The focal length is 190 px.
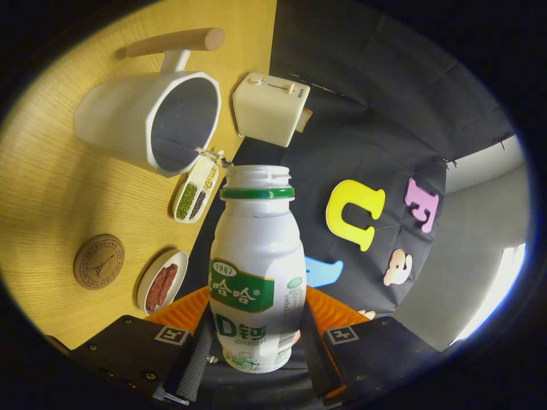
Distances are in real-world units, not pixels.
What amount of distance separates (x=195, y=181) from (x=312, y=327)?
0.379m

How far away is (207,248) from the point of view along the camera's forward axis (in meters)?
0.704

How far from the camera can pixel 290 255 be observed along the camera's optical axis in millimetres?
87

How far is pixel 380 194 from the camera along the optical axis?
88.2 centimetres

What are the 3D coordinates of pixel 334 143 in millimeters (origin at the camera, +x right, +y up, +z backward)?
(305, 349, -850)

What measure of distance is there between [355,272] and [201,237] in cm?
73.4

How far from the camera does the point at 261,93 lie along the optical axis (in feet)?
1.100

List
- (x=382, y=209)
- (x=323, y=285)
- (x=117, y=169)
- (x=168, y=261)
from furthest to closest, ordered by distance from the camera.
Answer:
(x=382, y=209) → (x=323, y=285) → (x=168, y=261) → (x=117, y=169)

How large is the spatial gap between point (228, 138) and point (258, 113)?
18.4cm

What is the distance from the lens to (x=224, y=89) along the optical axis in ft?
1.052

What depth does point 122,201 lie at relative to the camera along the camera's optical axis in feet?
0.598

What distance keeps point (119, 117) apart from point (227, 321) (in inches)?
5.89

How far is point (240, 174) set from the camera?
8.8cm

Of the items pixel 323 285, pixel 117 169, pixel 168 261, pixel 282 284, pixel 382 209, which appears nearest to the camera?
pixel 282 284

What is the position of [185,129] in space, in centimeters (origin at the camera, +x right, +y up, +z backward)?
(-7.2, 7.3, -13.1)

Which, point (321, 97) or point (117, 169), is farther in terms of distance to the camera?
point (321, 97)

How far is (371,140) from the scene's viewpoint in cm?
89.7

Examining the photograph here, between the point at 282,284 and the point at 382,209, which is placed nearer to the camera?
the point at 282,284

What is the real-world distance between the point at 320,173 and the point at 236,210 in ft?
2.575

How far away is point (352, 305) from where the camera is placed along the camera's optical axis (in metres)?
0.770

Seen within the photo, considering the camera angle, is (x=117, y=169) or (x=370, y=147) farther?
(x=370, y=147)

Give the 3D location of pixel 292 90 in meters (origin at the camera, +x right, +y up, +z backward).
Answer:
(0.047, 0.295, -0.341)

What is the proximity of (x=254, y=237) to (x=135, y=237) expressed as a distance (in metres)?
0.258
